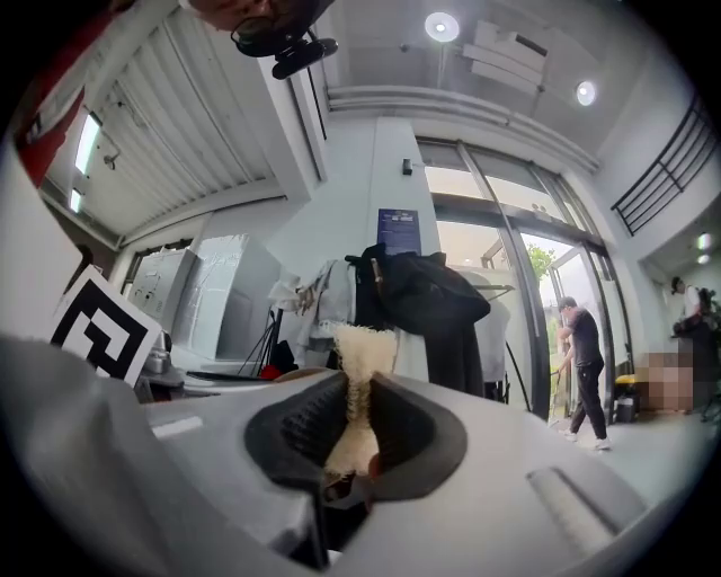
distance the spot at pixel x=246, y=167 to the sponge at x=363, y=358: 209 cm
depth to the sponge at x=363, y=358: 10 cm
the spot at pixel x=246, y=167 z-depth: 129 cm
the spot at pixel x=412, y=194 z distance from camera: 131 cm
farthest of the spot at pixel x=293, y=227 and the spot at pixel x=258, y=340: the spot at pixel x=293, y=227
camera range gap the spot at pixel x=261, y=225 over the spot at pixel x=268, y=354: 62 cm
